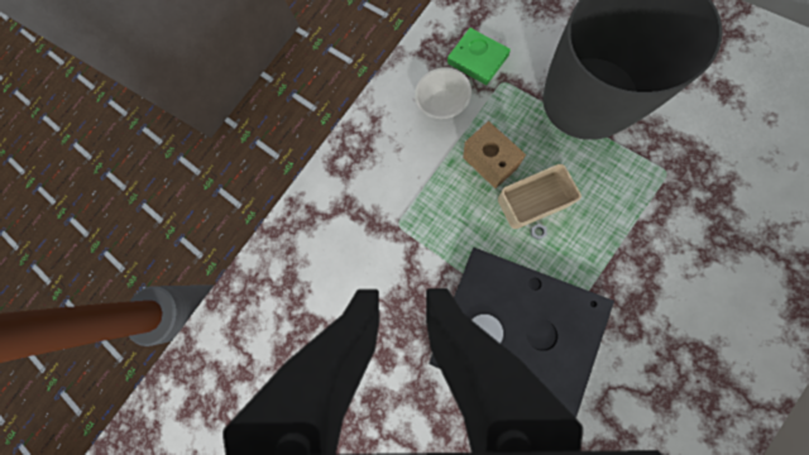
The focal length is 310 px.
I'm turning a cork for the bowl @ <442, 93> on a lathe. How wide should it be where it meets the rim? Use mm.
78 mm
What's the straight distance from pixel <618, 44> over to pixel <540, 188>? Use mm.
228 mm
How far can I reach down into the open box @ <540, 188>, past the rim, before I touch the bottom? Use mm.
36 mm
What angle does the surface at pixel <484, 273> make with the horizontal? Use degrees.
0 degrees
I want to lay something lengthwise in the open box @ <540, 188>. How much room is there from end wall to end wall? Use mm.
85 mm
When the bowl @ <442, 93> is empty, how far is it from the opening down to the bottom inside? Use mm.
21 mm
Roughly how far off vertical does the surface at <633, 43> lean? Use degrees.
6 degrees
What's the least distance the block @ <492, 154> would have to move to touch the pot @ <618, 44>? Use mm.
78 mm
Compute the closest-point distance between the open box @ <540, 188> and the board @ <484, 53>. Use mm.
169 mm
